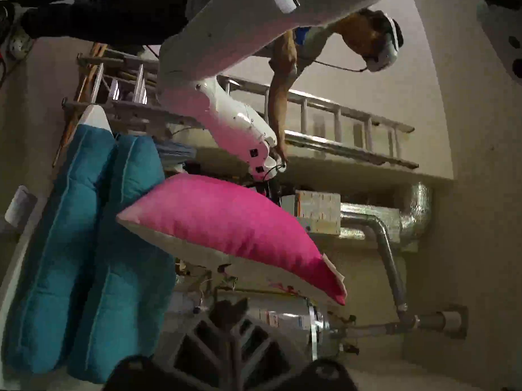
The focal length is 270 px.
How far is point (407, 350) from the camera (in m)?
2.617
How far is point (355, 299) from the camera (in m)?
2.703
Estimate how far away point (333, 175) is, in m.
2.373
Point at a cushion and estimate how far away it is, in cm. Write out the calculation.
Pixel: (55, 278)
Endpoints: (31, 240), (92, 258)
Apparent size = √((92 - 31)² + (258 - 240)²) = 64 px
Physical size ≈ 11.0 cm
Depth = focal length × physical size / apparent size = 270 × 11.0 / 64 = 46.4 cm
